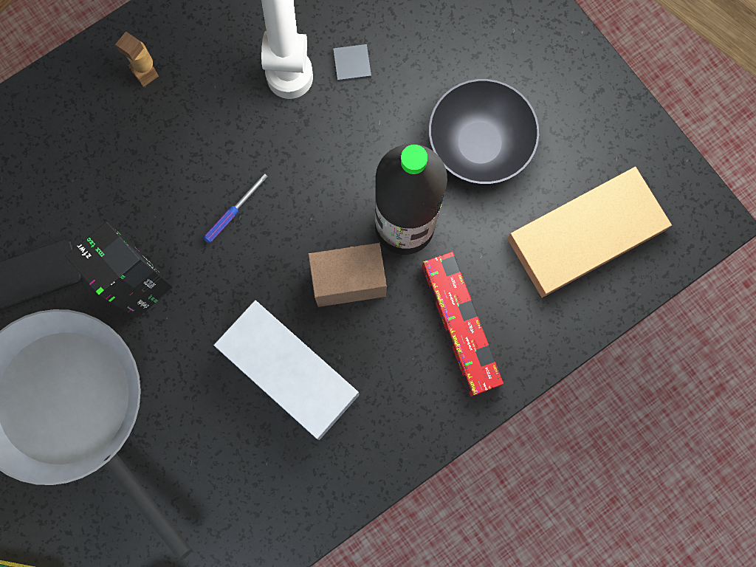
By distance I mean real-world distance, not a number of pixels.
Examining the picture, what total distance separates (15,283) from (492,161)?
28.31 inches

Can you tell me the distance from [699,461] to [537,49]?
1043mm

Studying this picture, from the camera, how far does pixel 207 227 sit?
4.393 ft

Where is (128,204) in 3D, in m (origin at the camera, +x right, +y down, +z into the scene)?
(-0.370, -0.117, 1.345)

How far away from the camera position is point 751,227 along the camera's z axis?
4.409ft

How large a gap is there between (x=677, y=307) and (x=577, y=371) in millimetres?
270

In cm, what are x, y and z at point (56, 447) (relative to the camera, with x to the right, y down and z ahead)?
(-45.1, 22.9, 127.4)

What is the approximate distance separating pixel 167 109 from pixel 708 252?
0.833 metres

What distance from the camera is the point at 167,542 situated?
1188 mm

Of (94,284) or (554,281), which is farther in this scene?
(554,281)

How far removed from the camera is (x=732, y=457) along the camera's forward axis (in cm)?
197.2

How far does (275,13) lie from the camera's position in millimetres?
1177

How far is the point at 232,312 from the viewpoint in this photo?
51.78 inches

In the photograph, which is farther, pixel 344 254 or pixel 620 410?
pixel 620 410

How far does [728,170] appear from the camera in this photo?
2094 millimetres

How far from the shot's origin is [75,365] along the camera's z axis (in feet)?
4.250

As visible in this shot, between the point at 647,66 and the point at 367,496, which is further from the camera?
the point at 647,66
